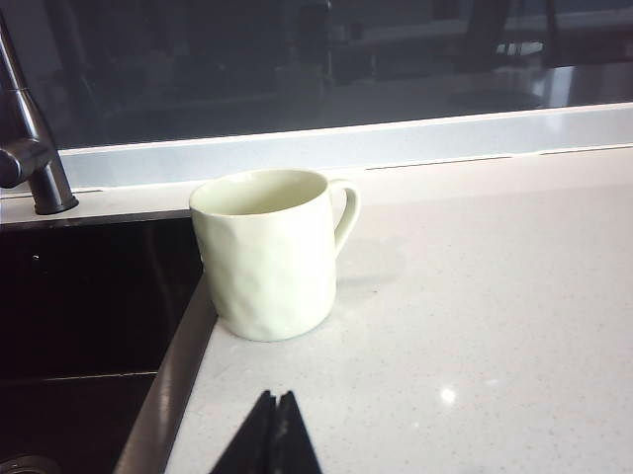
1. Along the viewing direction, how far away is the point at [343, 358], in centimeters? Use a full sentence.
The point at [343, 358] is at a depth of 27.3 centimeters.
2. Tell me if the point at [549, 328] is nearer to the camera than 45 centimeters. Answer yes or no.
Yes.
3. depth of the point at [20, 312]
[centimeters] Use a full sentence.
From the viewpoint of this photo, the point at [20, 312] is 52.6 centimeters away.
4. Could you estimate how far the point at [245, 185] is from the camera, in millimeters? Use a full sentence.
Looking through the camera, the point at [245, 185] is about 320 millimeters away.
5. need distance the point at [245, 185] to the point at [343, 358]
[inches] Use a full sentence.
The point at [245, 185] and the point at [343, 358] sit about 5.4 inches from each other.
